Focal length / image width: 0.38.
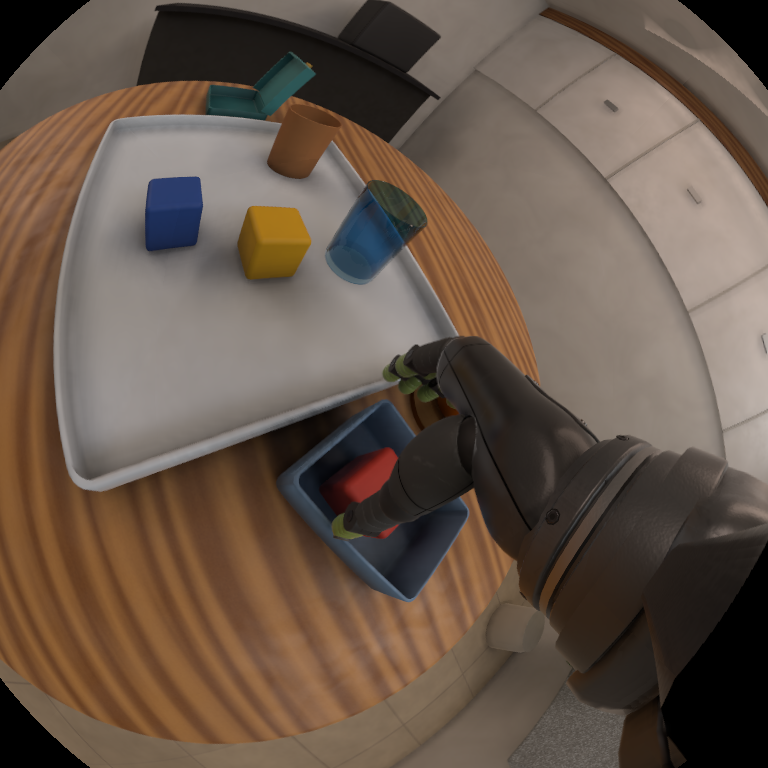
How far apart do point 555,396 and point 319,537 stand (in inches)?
74.31

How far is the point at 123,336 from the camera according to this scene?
0.490ft

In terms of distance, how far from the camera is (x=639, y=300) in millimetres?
1153

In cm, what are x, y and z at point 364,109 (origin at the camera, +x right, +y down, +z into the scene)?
(-12.3, -172.7, 125.4)

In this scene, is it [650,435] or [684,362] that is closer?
[684,362]

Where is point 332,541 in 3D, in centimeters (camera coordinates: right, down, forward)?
(-3.6, 10.9, 18.0)

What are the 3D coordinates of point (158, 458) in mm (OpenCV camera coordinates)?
(-128, 42, 127)

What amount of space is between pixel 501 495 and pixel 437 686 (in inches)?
61.00

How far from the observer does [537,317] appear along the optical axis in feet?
5.542

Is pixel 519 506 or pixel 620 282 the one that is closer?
pixel 519 506

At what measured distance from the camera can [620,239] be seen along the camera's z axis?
1.147 m

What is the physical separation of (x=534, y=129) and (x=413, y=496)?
2405 mm

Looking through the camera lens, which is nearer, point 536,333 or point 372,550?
point 372,550

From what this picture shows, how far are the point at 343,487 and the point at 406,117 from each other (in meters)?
2.235

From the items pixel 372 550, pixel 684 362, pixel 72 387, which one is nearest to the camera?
pixel 72 387

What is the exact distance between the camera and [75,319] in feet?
0.411

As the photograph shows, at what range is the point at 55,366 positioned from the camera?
0.097 m

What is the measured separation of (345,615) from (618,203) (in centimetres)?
208.7

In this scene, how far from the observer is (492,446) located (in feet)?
0.265

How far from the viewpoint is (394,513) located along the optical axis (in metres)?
0.116

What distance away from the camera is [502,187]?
1628 millimetres

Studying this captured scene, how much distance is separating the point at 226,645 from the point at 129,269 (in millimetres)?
300

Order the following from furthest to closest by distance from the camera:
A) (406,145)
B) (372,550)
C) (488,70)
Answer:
(406,145) > (488,70) > (372,550)
